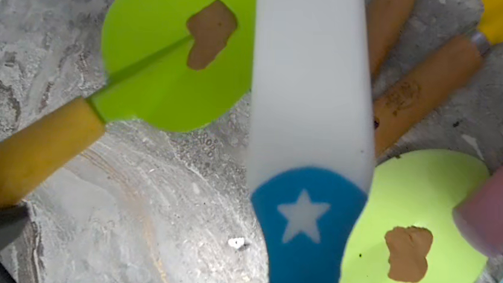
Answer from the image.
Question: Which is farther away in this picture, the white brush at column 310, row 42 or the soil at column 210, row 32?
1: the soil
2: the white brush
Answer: 1: the soil

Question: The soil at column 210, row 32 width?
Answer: 24 millimeters

